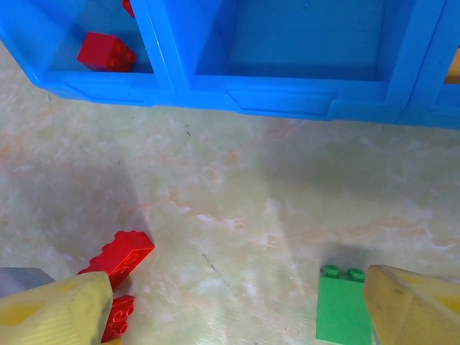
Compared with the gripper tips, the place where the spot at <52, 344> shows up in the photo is lower.
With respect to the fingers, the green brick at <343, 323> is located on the right.
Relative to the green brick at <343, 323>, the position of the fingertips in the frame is higher.
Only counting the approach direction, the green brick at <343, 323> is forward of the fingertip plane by 0.05 m.
